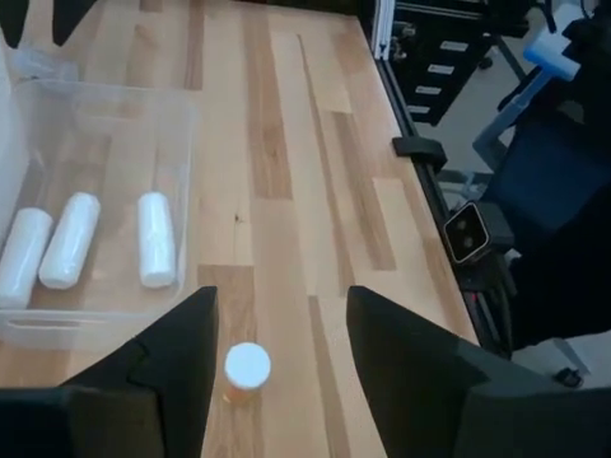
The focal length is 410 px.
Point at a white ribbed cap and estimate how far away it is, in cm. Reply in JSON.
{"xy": [246, 358], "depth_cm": 24.7}
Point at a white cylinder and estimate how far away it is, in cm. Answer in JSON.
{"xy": [65, 255], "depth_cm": 30.1}
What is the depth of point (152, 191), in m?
0.379
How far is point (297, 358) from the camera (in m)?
0.314
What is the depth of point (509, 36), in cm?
70.3
